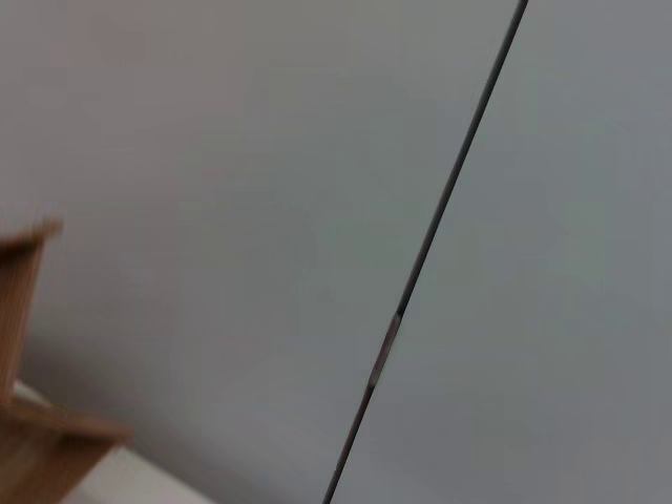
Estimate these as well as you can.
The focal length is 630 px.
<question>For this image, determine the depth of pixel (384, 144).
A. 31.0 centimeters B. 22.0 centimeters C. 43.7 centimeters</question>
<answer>A</answer>
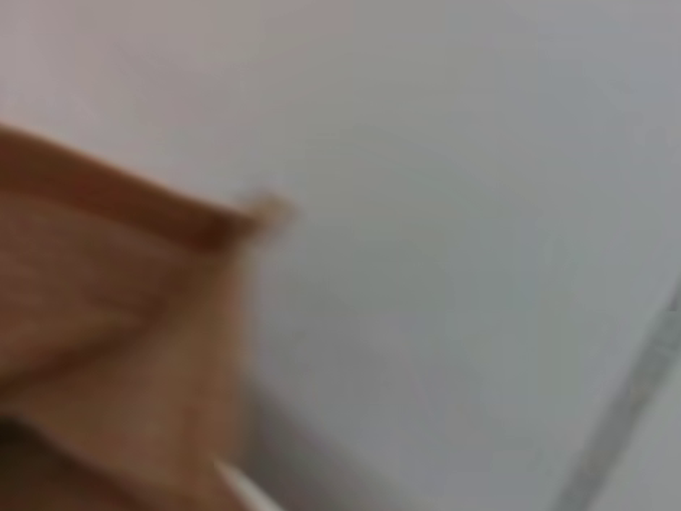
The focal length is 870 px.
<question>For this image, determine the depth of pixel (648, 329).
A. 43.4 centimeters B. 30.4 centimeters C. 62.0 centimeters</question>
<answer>B</answer>
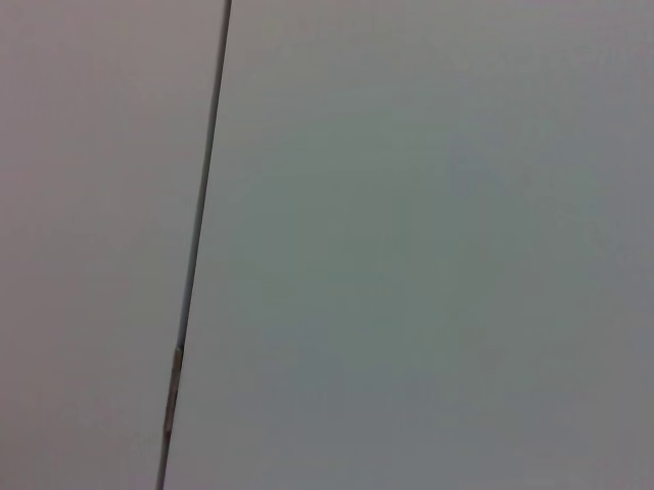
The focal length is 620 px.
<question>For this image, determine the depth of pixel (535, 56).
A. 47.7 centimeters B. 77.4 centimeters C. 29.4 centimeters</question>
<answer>C</answer>
